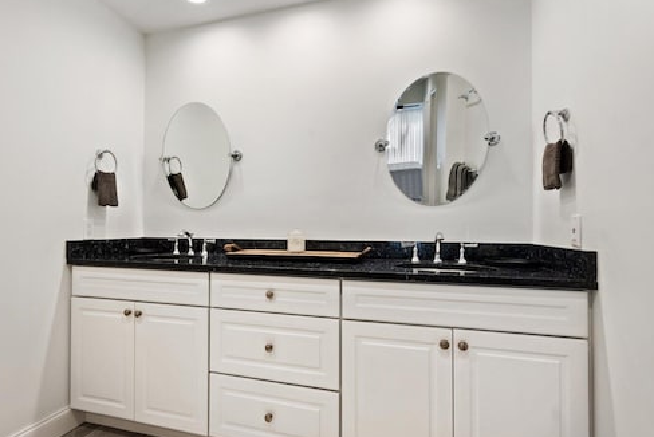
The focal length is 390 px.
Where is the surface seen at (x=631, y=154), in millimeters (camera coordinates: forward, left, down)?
(1209, -863, -181)

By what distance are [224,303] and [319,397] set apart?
0.58 meters

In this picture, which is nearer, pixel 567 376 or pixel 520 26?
pixel 567 376

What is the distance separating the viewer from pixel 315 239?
7.58 feet

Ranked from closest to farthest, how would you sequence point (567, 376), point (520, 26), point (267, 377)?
point (567, 376)
point (267, 377)
point (520, 26)

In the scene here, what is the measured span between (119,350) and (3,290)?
0.60 m

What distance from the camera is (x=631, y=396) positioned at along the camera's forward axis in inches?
46.9

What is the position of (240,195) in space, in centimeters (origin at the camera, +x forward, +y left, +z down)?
(244, 57, -15)

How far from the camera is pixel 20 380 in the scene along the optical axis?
167 cm

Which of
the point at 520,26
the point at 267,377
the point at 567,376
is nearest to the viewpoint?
the point at 567,376

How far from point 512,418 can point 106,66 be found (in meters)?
2.73

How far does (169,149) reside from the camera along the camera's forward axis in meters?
2.55

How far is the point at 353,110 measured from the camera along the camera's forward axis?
2.28 m

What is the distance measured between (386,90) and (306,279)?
48.1 inches

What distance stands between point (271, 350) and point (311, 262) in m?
0.49

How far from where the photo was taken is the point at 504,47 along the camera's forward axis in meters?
2.11

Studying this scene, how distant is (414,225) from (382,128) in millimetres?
582

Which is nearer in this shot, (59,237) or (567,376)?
(567,376)

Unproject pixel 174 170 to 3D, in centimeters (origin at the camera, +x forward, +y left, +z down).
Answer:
(254, 105, -32)

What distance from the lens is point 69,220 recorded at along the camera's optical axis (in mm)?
1956

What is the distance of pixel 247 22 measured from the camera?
244 cm

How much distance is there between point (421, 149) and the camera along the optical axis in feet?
7.21

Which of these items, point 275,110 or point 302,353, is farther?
point 275,110
